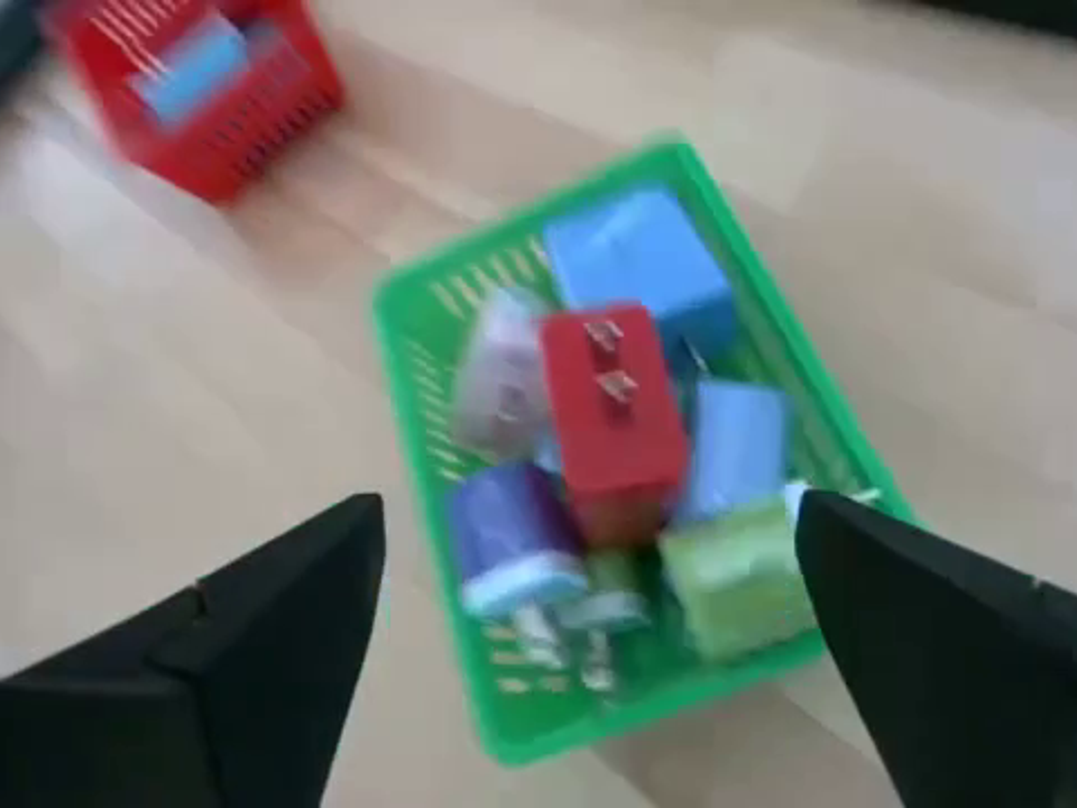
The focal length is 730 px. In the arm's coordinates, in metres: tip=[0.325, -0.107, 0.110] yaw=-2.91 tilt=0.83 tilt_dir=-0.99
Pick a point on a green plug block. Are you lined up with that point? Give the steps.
Green plug block: at (730, 559)
Spot straight below the gripper: (670, 582)
Gap right in the image ~ 0.013 m
Gap up in the image ~ 0.004 m
Image right, in the arm's axes = (cos(yaw), sin(yaw)) = (cos(-2.91), sin(-2.91)) = (-0.973, -0.230)
Image up, in the arm's axes = (-sin(yaw), cos(yaw)) = (0.230, -0.973)
Move = gap right * image right + gap up * image up = 0.013 * (-0.973, -0.230) + 0.004 * (0.230, -0.973) = (-0.012, -0.007) m
New position = tip + move = (0.325, -0.107) + (-0.012, -0.007) = (0.313, -0.114) m
Distance to move = sqrt((-0.012)**2 + (-0.007)**2) = 0.014 m
Lined up (within 0.02 m)? 0.014 < 0.02, so yes
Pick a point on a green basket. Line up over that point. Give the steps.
Green basket: at (541, 717)
Spot straight below the gripper: (670, 582)
Gap right in the image ~ -0.037 m
Gap up in the image ~ -0.027 m
Image right, in the arm's axes = (cos(yaw), sin(yaw)) = (cos(-2.91), sin(-2.91)) = (-0.973, -0.230)
Image up, in the arm's axes = (-sin(yaw), cos(yaw)) = (0.230, -0.973)
Move = gap right * image right + gap up * image up = -0.037 * (-0.973, -0.230) + (-0.027) * (0.230, -0.973) = (0.030, 0.035) m
New position = tip + move = (0.325, -0.107) + (0.030, 0.035) = (0.355, -0.072) m
Distance to move = sqrt(0.030**2 + 0.035**2) = 0.046 m
Lined up before the move (within 0.02 m)? 0.046 >= 0.02, so no
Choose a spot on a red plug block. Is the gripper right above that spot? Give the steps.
Red plug block: at (620, 436)
Spot straight below the gripper: (670, 582)
Gap right in the image ~ -0.006 m
Gap up in the image ~ 0.030 m
Image right, in the arm's axes = (cos(yaw), sin(yaw)) = (cos(-2.91), sin(-2.91)) = (-0.973, -0.230)
Image up, in the arm's axes = (-sin(yaw), cos(yaw)) = (0.230, -0.973)
Move = gap right * image right + gap up * image up = -0.006 * (-0.973, -0.230) + 0.030 * (0.230, -0.973) = (0.013, -0.028) m
New position = tip + move = (0.325, -0.107) + (0.013, -0.028) = (0.338, -0.135) m
Distance to move = sqrt(0.013**2 + (-0.028)**2) = 0.031 m
Lined up (within 0.02 m)? 0.031 >= 0.02, so no
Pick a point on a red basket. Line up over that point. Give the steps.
Red basket: at (207, 153)
Spot straight below the gripper: (670, 582)
Gap right in the image ~ -0.209 m
Gap up in the image ~ 0.214 m
Image right, in the arm's axes = (cos(yaw), sin(yaw)) = (cos(-2.91), sin(-2.91)) = (-0.973, -0.230)
Image up, in the arm's axes = (-sin(yaw), cos(yaw)) = (0.230, -0.973)
Move = gap right * image right + gap up * image up = -0.209 * (-0.973, -0.230) + 0.214 * (0.230, -0.973) = (0.253, -0.160) m
New position = tip + move = (0.325, -0.107) + (0.253, -0.160) = (0.578, -0.267) m
Distance to move = sqrt(0.253**2 + (-0.160)**2) = 0.299 m
Lined up before the move (within 0.02 m)? 0.299 >= 0.02, so no
